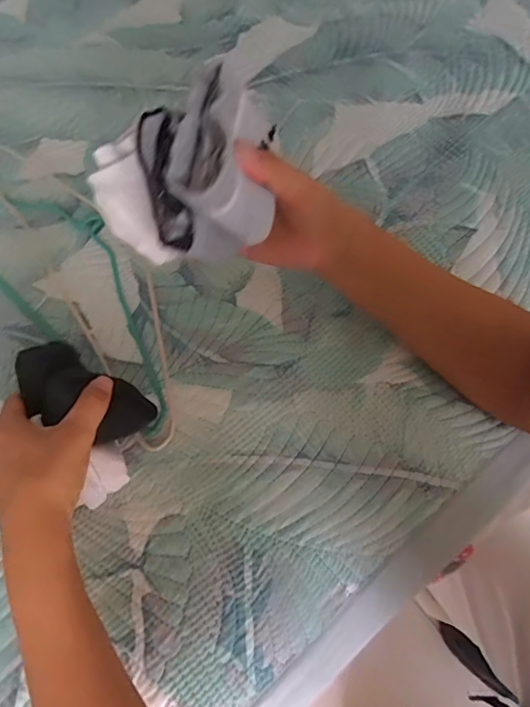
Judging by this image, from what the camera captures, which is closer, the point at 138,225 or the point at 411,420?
the point at 138,225

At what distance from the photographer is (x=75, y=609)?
0.823 feet

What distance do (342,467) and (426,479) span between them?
2.81 inches

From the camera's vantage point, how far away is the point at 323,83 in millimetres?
556

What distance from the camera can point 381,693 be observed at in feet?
2.35

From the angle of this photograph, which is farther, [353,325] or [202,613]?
[353,325]

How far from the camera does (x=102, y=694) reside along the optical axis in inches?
9.18

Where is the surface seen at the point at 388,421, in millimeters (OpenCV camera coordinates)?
(103, 58, 406)

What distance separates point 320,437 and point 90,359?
21.3cm

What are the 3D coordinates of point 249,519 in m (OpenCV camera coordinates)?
(-0.012, 0.130, 0.363)

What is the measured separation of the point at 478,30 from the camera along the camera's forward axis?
0.60 metres

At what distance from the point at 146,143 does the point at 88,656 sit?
293mm

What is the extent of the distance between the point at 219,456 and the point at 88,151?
381mm

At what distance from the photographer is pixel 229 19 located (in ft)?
2.05

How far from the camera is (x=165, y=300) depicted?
43.8 cm

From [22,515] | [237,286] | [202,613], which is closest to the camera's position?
[22,515]

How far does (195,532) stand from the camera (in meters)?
0.36

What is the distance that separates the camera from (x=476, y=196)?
0.49 metres

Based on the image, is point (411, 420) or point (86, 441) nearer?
point (86, 441)

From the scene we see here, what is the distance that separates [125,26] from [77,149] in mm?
200

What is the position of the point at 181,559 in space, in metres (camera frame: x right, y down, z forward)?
(-0.064, 0.158, 0.353)

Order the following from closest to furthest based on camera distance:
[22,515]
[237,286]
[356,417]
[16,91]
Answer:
[22,515] < [356,417] < [237,286] < [16,91]

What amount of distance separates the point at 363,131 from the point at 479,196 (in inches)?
5.47
